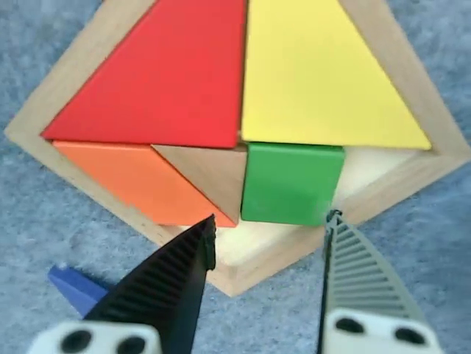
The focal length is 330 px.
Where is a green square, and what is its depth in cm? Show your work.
Location: (291, 181)
Endpoints: (244, 180), (336, 187)
Size in pixels = √((336 - 244)² + (187 - 180)²) = 92 px
True size ≈ 3.5 cm
Depth = focal length · true size / size in pixels = 330 · 3.5 / 92 = 12.6 cm
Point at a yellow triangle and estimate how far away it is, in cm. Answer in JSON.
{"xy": [316, 74], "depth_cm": 10.6}
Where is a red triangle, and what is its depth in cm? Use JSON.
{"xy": [169, 81], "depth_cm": 10.6}
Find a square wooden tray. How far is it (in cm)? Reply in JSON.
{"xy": [254, 265], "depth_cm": 15.7}
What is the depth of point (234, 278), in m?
0.159
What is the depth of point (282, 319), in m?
0.187
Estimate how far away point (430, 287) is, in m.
0.173
